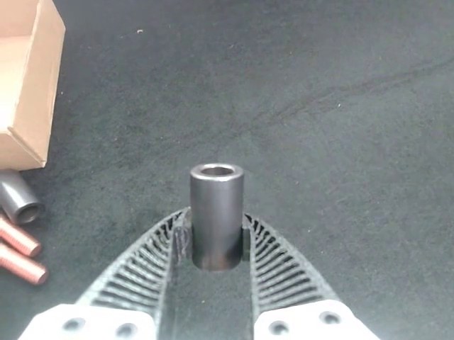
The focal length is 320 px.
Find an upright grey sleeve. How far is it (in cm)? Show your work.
Location: (216, 212)
Opposite edges: (217, 163), (217, 270)
Size in pixels = 270 − 163 = 107 px
Physical size ≈ 3.9 cm
Depth = focal length × physical size ÷ size in pixels = 320 × 3.9 ÷ 107 = 11.7 cm
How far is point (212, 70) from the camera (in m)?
0.26
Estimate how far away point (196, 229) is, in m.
0.12
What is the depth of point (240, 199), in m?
0.11
